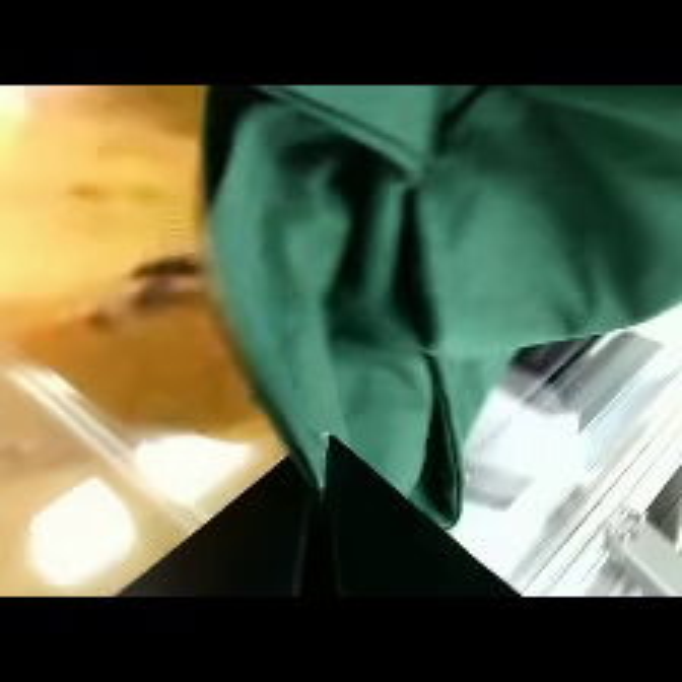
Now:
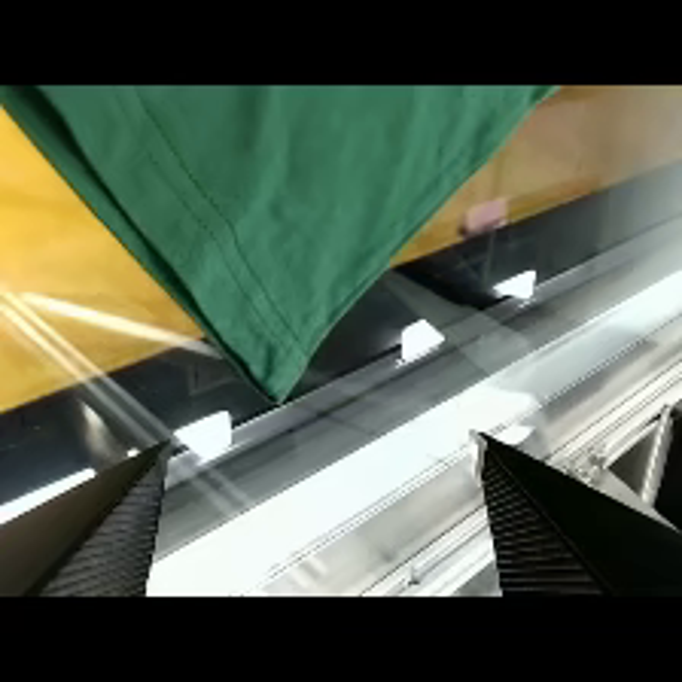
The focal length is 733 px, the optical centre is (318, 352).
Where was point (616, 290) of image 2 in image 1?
[633, 363]
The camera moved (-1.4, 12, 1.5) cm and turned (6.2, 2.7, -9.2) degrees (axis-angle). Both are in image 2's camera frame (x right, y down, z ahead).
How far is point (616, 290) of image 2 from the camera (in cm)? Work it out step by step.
Same point in image 1: (633, 363)
Lens distortion: small
Corrected for the turn = (633, 363) rotated by (-6.2, -2.7, 9.2) degrees = (584, 489)
Shift in y = 489 - 290 = 199 px
Pixels from centre = 489 - 352 = 137 px
Depth = (focal length · move down - pixels from centre · move ahead) / shift = (733 · 12 - 137 · 1.5) / 199 = (8796 - 205.5) / 199 = 8590.5 / 199 = 43.2 cm
